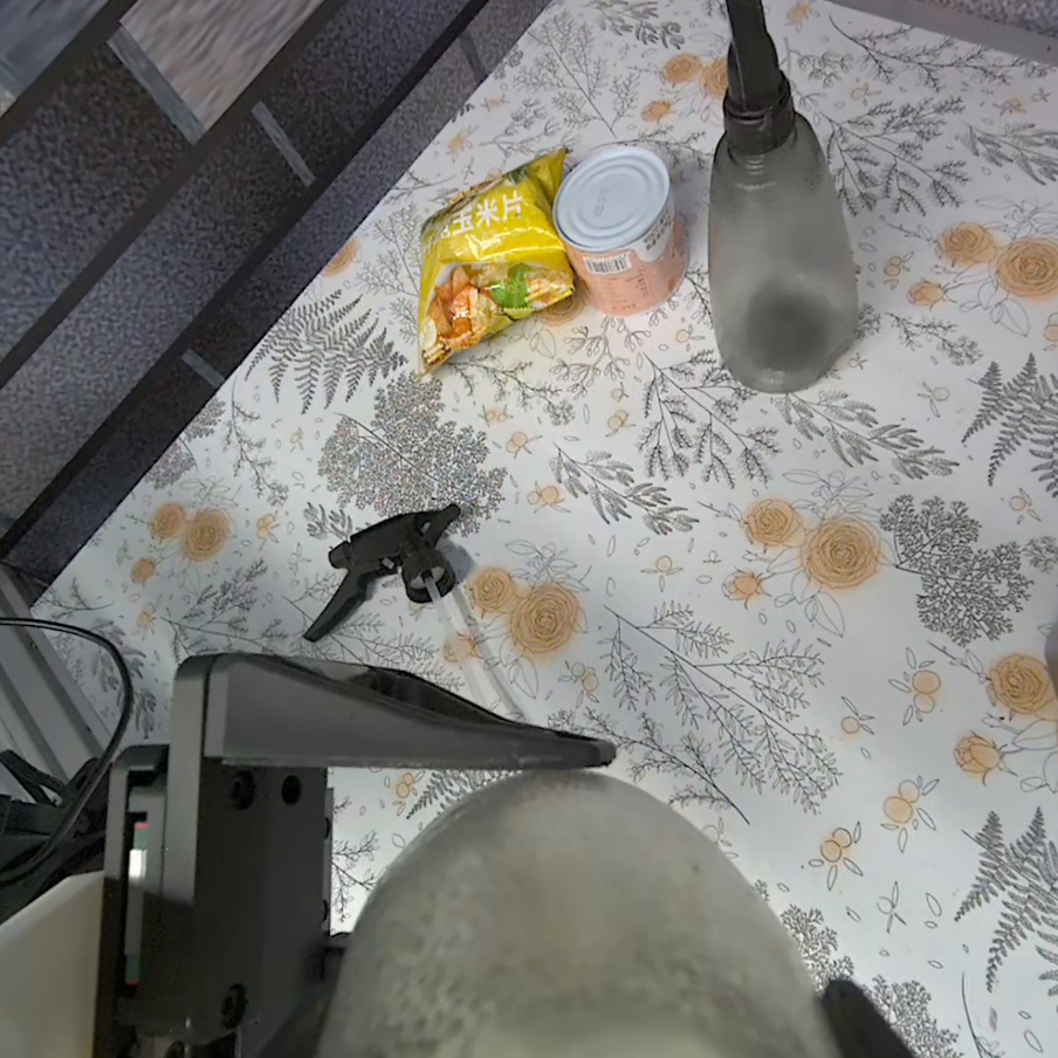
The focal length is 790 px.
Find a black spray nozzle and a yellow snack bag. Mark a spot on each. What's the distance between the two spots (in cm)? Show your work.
Black spray nozzle: pixel (761, 103), depth ≈ 34.2 cm
Yellow snack bag: pixel (495, 265), depth ≈ 52.4 cm
Offset in the image plane ≈ 13.3 cm
Depth offset = 52.4 - 34.2 = 18.2 cm
Total distance = √(offset in the image plane² + depth offset²) = √(13.3² + 18.2²) = 22.5 cm
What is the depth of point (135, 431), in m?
0.66
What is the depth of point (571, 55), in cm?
63.4
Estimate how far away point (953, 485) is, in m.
0.42
